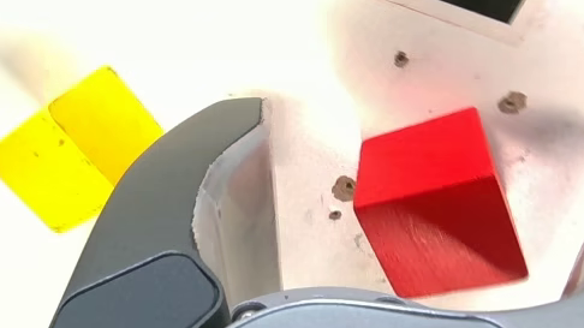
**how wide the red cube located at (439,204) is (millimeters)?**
38

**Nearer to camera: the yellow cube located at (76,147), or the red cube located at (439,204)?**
red cube

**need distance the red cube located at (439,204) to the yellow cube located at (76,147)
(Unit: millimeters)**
112

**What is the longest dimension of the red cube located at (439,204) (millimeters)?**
54

